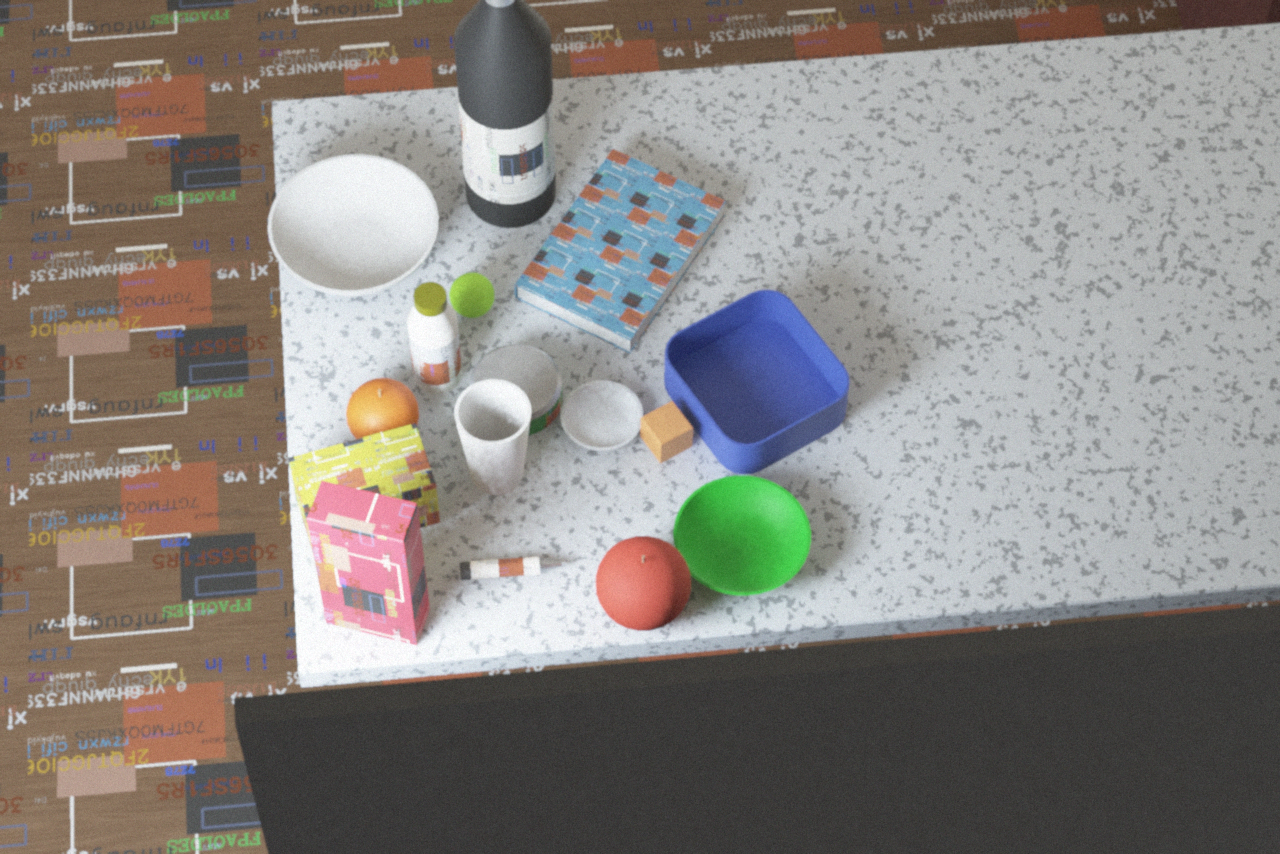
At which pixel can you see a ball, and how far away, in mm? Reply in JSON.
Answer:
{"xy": [471, 295], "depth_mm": 2739}

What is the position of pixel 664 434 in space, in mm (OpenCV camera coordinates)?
(22, 7, 2666)

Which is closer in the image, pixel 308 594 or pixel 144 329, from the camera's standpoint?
pixel 308 594

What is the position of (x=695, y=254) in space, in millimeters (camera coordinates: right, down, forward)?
(53, -165, 2808)

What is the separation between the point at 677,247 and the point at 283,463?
0.964 m

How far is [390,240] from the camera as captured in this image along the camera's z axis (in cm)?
281.4

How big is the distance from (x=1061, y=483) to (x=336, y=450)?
65.8 cm

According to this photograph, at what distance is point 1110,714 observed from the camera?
7.049 ft

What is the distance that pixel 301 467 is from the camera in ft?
8.541

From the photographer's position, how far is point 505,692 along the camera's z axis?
203.0cm

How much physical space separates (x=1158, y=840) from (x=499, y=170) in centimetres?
88.1

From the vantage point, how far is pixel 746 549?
263.9 centimetres

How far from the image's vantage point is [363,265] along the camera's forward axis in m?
2.799

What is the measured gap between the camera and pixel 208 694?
3.436 meters

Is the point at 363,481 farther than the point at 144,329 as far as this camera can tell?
No

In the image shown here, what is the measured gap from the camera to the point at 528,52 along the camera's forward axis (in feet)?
8.614

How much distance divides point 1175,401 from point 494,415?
2.077 ft

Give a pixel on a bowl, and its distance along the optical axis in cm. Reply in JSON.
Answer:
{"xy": [601, 415], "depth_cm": 271.2}

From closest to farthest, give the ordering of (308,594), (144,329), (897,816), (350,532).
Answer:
(897,816), (350,532), (308,594), (144,329)
